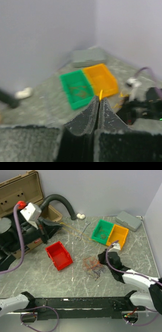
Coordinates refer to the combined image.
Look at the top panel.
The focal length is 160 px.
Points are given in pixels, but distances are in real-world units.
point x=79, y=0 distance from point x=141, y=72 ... 20.4 inches
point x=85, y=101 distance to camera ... 28.2 inches
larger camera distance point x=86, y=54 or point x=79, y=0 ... point x=86, y=54
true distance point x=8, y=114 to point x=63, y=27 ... 19.2 inches
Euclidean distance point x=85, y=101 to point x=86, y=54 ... 13.7 inches
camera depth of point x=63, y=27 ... 32.5 inches
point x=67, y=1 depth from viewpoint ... 30.1 inches
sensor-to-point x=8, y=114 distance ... 29.6 inches
